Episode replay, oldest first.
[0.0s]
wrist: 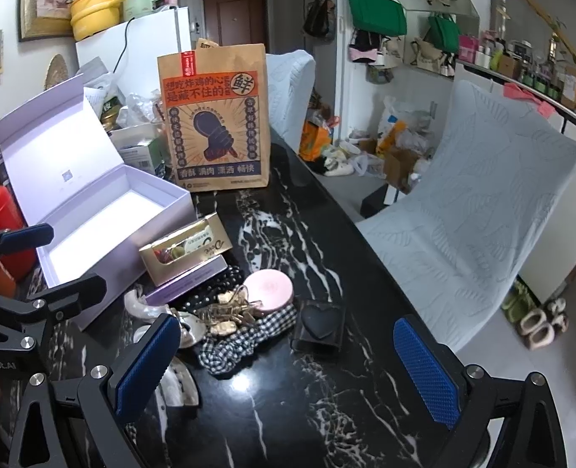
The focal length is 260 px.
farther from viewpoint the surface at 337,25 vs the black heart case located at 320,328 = The surface at 337,25
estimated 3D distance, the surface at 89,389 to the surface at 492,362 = 137.0 centimetres
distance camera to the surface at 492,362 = 80.5 centimetres
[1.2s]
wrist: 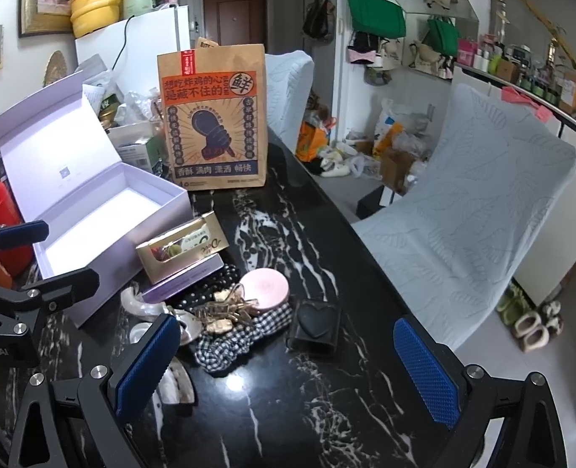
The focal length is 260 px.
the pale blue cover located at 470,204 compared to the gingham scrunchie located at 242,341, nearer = The gingham scrunchie
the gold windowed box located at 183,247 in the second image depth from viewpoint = 26.7 centimetres
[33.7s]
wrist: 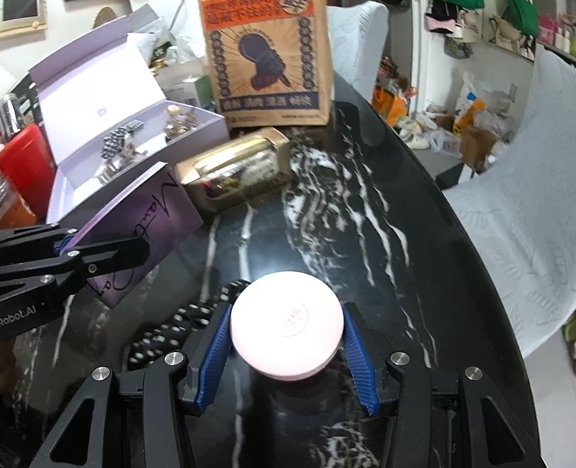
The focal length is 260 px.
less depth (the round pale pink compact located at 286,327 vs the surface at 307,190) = The round pale pink compact located at 286,327
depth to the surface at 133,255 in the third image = 13.3 centimetres
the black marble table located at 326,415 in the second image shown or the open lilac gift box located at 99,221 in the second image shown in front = The black marble table
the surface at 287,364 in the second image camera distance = 21.3 centimetres
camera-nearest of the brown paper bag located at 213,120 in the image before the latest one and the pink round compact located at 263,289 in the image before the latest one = The pink round compact
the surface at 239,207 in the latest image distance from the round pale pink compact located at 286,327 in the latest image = 15.0 centimetres
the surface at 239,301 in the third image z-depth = 11.4 centimetres
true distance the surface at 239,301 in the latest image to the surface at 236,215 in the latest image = 12.5 centimetres
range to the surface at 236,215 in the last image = 22.7 centimetres
